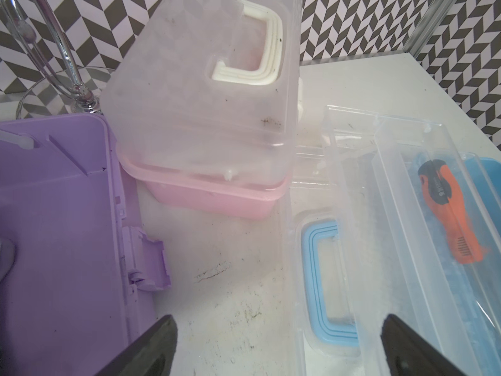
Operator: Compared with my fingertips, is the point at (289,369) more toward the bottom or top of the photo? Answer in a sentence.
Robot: The point at (289,369) is closer to the bottom edge than the fingertips.
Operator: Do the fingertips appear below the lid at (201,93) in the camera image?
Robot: Yes.
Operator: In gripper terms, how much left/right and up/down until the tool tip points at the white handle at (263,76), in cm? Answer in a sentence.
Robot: That's 0.0 cm to the left and 9.3 cm up.
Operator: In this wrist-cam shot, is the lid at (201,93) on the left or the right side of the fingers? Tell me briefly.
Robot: Left, I think.
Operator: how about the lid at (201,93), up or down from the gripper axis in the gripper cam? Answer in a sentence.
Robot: Head up to aim at the lid at (201,93).
